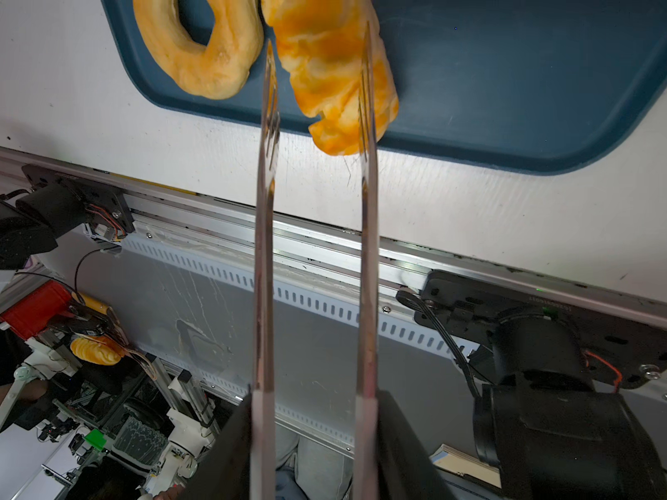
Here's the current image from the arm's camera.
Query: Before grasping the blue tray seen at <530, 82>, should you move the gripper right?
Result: yes
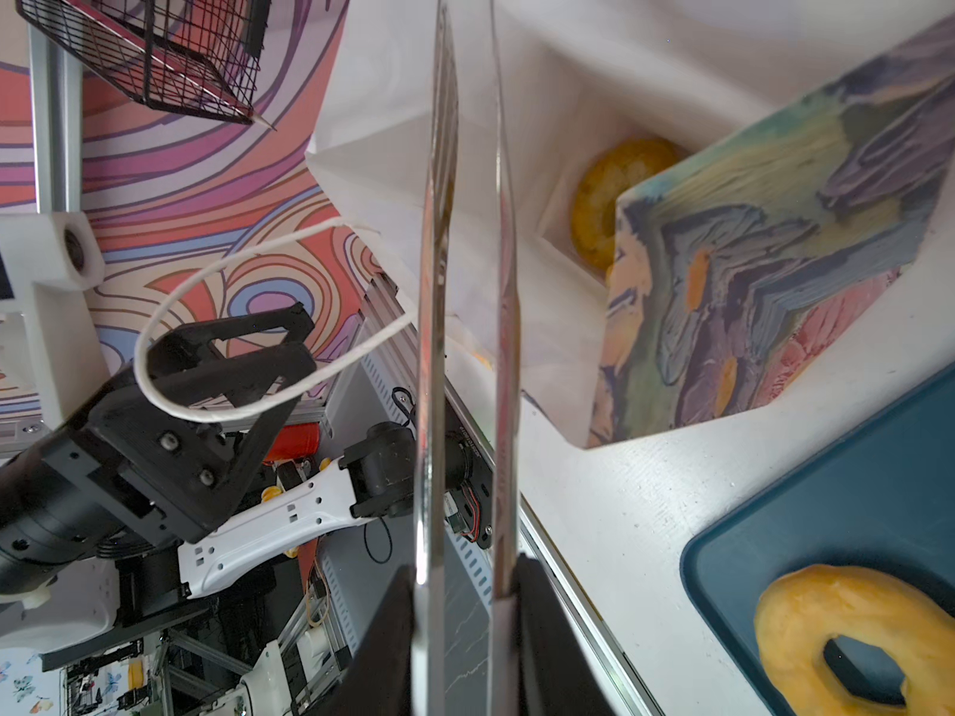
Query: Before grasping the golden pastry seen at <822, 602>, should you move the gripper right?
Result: yes
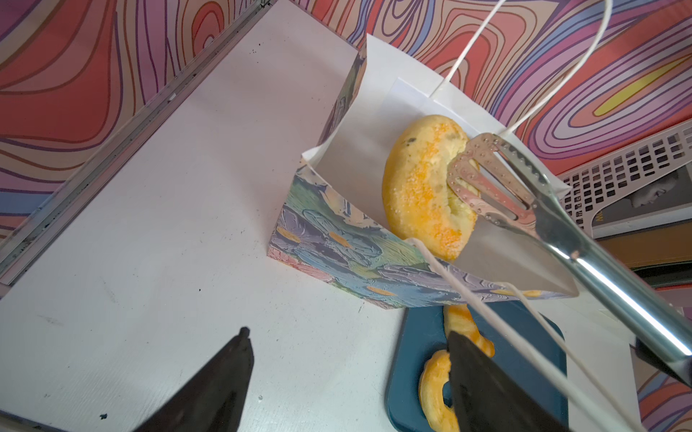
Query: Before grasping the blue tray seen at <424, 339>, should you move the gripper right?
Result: yes
